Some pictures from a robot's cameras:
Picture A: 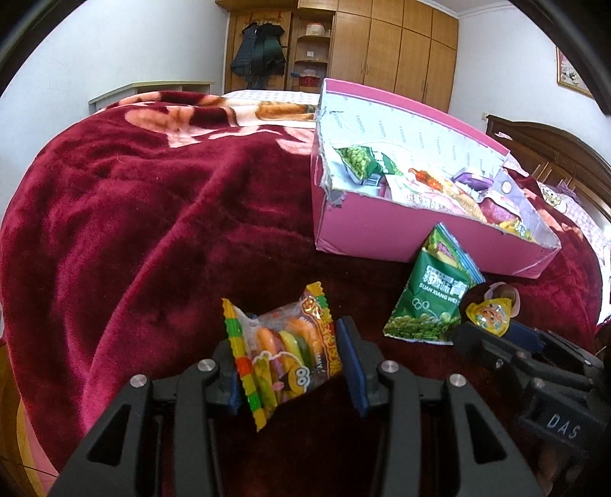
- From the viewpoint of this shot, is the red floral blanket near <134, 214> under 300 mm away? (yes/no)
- yes
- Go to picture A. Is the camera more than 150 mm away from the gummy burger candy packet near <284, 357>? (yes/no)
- no
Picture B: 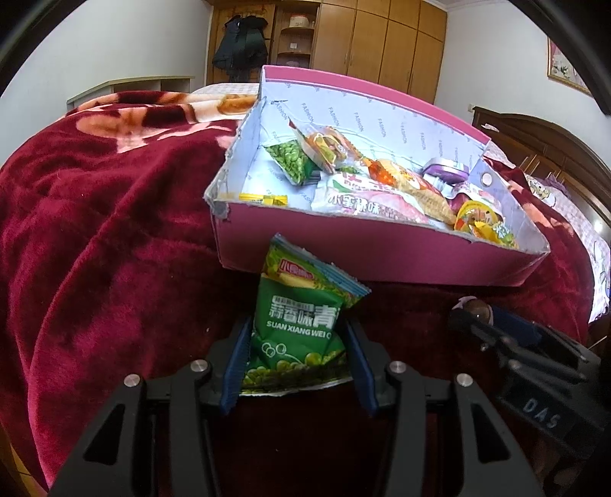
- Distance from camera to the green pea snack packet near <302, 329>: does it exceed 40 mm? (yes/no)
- yes
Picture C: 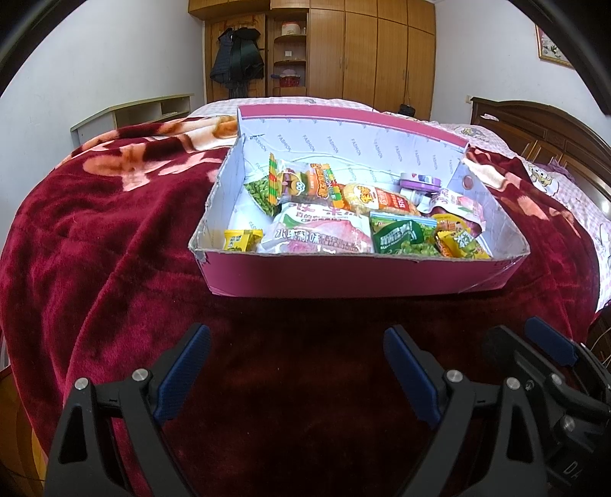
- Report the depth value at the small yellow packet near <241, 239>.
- 169 mm
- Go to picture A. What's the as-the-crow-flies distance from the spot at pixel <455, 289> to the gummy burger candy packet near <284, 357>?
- 106 mm
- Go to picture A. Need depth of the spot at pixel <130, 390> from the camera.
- 57 mm
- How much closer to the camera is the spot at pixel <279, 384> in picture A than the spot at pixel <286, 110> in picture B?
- 109 mm
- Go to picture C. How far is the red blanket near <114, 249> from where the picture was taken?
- 163 mm
